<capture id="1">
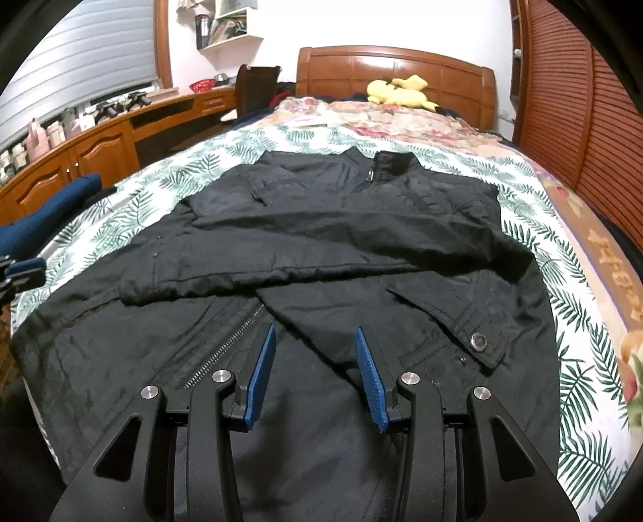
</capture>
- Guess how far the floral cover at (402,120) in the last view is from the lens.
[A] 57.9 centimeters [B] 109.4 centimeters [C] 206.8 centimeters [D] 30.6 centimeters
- B
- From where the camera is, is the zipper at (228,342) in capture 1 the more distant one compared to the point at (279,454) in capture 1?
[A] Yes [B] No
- A
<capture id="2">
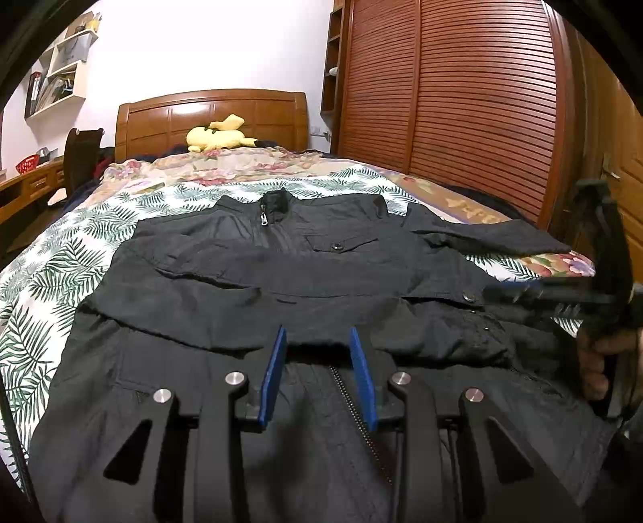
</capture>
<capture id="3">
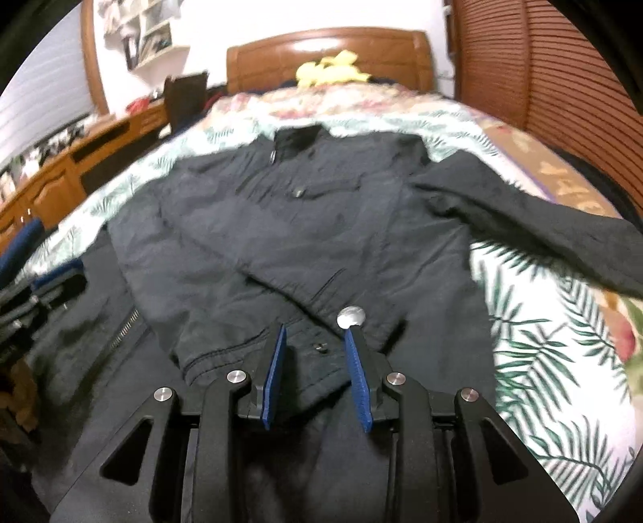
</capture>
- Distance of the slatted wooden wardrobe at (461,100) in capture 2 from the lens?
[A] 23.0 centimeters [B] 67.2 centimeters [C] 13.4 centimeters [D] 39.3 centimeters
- B
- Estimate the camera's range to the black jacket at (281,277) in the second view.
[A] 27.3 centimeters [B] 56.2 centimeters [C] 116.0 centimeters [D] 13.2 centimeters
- A
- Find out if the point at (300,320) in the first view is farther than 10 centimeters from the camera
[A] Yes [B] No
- A
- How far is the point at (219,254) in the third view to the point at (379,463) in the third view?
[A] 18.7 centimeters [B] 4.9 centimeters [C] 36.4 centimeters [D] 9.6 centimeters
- A
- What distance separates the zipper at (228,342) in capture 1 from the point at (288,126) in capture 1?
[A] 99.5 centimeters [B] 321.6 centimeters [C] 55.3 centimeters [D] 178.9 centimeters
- A
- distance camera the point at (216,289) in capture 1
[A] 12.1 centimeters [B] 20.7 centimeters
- B
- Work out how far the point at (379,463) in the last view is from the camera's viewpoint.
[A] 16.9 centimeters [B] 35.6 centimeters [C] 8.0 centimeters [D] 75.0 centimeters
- C
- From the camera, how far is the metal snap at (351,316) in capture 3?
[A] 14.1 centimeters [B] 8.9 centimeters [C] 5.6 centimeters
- A
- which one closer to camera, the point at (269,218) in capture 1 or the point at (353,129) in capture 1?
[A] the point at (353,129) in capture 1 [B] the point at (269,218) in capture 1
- B
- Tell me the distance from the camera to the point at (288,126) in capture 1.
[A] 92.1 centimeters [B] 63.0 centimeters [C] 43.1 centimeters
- A
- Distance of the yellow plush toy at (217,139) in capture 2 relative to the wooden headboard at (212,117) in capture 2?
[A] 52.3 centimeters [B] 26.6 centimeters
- B
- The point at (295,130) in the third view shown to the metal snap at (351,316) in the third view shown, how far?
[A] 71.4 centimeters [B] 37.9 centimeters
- B
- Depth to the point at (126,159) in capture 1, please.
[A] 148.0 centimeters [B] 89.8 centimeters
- B
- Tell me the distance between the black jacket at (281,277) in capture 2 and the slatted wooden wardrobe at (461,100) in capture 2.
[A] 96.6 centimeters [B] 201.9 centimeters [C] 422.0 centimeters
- A
